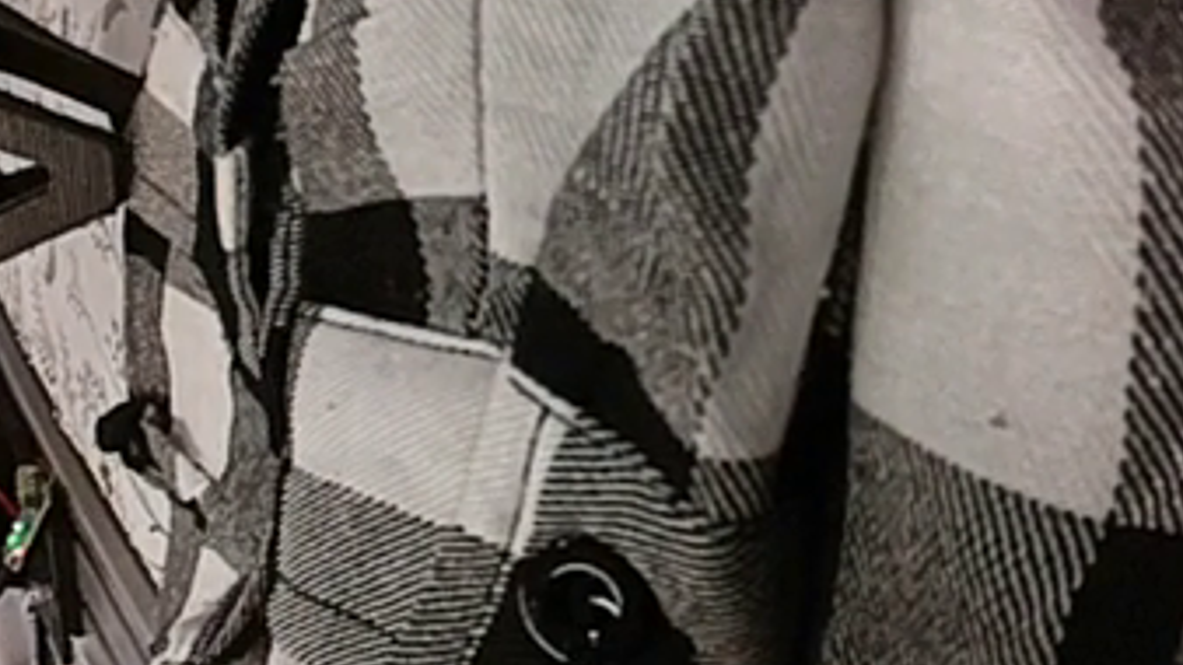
The width across the black button works out to 1.2cm.
Between the black button and the cloth at <698, 222>, the greater distance from the camera belongs to the black button.
